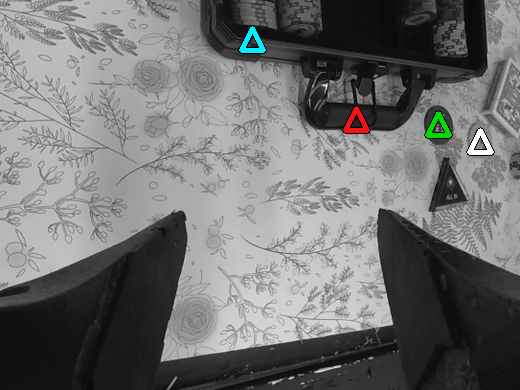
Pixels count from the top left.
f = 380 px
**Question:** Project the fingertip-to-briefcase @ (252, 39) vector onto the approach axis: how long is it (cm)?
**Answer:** 18 centimeters.

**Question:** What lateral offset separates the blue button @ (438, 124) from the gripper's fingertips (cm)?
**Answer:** Right: 19 centimeters.

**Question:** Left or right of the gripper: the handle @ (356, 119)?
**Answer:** Right.

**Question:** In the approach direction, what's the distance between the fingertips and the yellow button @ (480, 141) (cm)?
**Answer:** 27 centimeters.

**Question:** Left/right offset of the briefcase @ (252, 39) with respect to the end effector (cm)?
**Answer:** Left: 2 centimeters.

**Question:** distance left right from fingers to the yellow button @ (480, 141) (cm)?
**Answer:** Right: 26 centimeters.

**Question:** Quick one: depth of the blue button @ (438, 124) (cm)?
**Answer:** 45 centimeters.

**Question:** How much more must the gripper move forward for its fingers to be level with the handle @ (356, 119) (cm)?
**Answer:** 20 centimeters.

